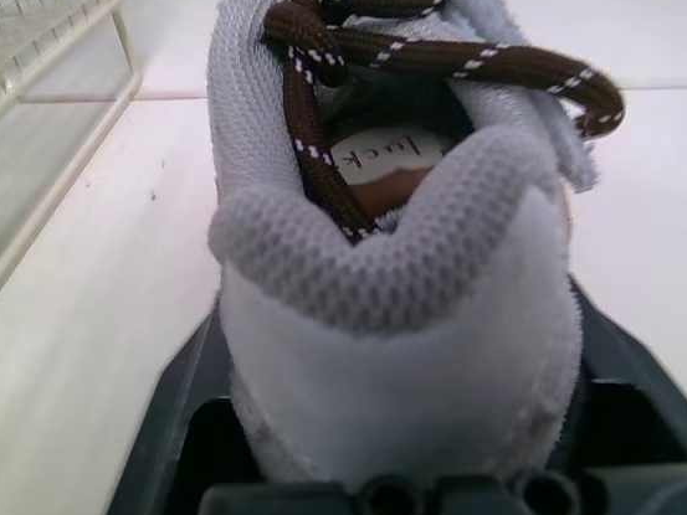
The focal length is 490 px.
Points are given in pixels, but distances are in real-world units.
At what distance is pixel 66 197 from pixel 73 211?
1.1 cm

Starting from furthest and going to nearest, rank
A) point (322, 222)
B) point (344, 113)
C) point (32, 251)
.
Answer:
point (32, 251) > point (344, 113) > point (322, 222)

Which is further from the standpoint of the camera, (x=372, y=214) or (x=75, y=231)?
(x=75, y=231)

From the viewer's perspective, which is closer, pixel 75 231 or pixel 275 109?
pixel 275 109

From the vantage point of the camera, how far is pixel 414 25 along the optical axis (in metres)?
0.075

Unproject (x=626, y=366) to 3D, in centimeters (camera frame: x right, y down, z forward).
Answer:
(3.8, 1.5, 6.4)

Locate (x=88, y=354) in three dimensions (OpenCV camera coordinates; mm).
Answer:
(-64, 25, 121)

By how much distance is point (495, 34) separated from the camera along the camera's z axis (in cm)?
7.5

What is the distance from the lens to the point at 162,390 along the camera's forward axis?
0.213ft

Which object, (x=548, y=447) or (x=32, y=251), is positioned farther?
(x=32, y=251)

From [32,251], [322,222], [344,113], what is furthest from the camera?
[32,251]

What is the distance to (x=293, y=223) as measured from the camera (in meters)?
0.056

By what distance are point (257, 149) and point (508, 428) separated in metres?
0.048

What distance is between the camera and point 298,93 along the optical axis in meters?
0.071

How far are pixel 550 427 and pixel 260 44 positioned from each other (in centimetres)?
6.8

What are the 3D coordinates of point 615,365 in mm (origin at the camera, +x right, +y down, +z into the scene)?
(36, 14, 64)

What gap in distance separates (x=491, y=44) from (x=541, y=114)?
12mm

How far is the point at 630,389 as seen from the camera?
0.061 m

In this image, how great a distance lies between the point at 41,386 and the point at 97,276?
36 millimetres

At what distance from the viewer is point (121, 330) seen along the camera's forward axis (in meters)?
0.126

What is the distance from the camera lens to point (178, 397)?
2.48 inches

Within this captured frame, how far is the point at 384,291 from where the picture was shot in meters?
0.052

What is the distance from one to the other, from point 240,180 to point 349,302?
24 mm
